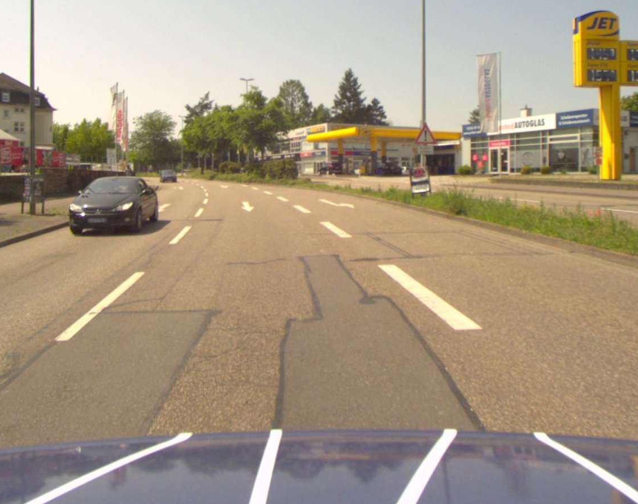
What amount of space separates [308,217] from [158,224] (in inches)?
183

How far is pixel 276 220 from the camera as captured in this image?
1568cm

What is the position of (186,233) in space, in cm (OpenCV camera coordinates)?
(-345, -50, 1296)

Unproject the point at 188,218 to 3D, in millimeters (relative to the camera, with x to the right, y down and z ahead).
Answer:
(-4359, -1112, 16582)

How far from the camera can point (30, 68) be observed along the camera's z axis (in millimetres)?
15166

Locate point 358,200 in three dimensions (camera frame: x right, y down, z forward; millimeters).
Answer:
(1622, -2346, 23107)

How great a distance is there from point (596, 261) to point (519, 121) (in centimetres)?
3756

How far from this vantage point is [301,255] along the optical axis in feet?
31.8

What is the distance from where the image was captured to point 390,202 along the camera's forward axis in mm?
20094

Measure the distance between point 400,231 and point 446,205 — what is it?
224 centimetres

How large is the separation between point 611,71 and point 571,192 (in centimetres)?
635

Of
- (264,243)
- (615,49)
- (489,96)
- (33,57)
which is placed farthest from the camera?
(489,96)

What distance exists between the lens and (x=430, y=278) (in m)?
7.71

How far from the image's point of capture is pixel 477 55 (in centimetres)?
3167

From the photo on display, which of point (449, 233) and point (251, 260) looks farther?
point (449, 233)

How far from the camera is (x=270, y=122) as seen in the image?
41.8 meters

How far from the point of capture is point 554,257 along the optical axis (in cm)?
944

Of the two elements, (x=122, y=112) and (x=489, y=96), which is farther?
(x=122, y=112)

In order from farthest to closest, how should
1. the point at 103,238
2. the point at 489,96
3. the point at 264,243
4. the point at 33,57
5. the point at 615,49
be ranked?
the point at 489,96 → the point at 615,49 → the point at 33,57 → the point at 103,238 → the point at 264,243

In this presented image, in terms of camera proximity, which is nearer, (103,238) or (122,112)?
(103,238)

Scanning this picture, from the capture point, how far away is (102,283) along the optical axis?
24.7 feet

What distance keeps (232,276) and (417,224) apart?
25.2 ft

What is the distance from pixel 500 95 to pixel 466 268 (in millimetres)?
26893
